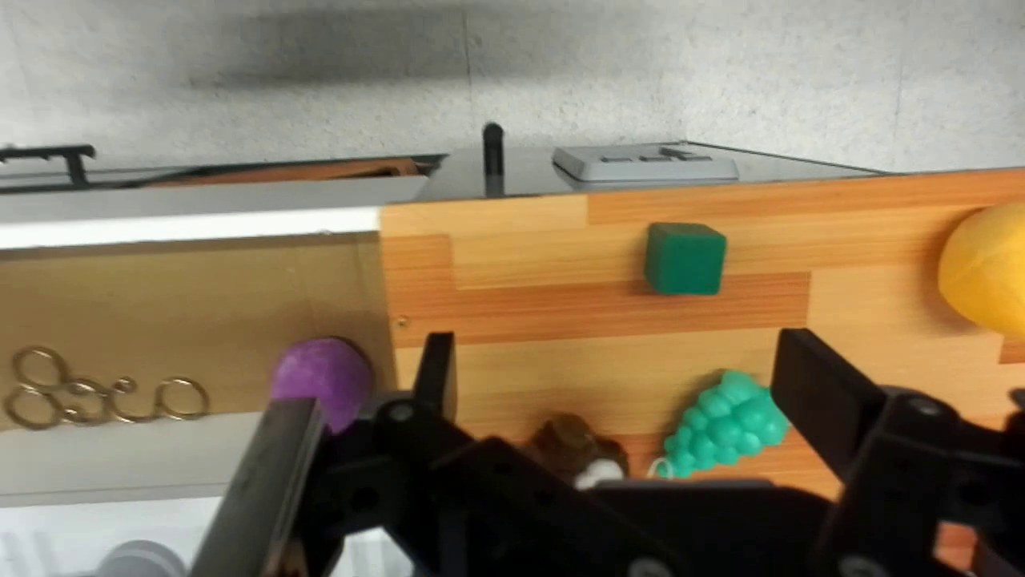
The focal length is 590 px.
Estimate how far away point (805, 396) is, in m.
0.146
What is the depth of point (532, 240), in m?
0.303
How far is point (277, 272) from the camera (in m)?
0.402
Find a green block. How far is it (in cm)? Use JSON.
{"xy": [685, 258], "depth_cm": 27.7}
